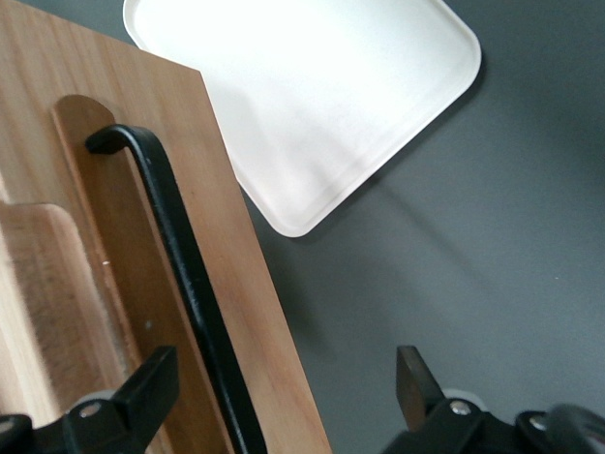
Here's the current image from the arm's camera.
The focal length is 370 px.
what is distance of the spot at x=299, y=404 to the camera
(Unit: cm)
about 22.0 centimeters
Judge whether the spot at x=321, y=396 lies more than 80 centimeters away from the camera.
no
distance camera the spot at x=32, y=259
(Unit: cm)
about 13.1 centimeters
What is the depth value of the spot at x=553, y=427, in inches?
about 3.4 inches
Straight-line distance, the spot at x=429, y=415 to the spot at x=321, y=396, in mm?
about 383 millimeters
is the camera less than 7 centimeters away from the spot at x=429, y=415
no
